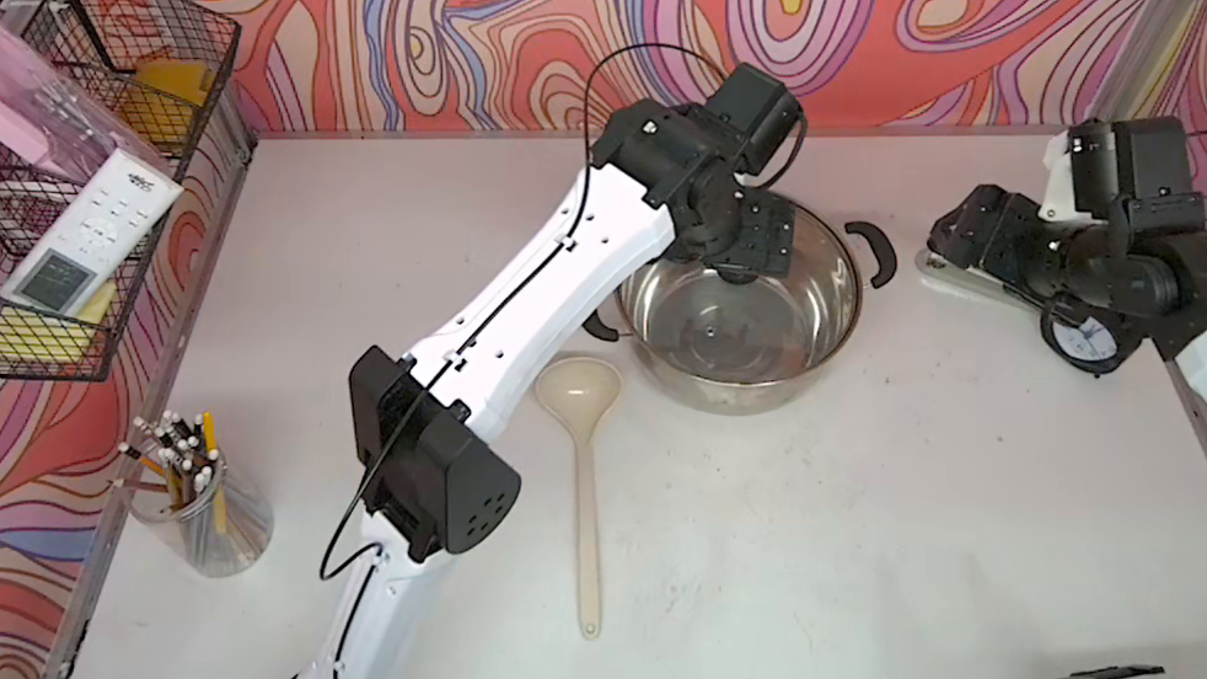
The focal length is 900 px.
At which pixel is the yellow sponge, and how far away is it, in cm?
(35, 332), 65.2 cm
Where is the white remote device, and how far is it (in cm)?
(121, 206), 69.5 cm
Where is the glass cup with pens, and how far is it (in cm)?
(180, 458), 75.0 cm
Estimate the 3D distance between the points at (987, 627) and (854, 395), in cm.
25.3
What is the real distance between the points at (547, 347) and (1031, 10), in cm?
87.1
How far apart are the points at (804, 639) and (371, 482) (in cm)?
46.6
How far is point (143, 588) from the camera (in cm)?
85.5
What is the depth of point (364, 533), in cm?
58.6
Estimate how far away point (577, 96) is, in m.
1.221
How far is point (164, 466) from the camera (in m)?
0.750
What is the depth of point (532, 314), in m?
0.533
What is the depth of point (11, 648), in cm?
81.1
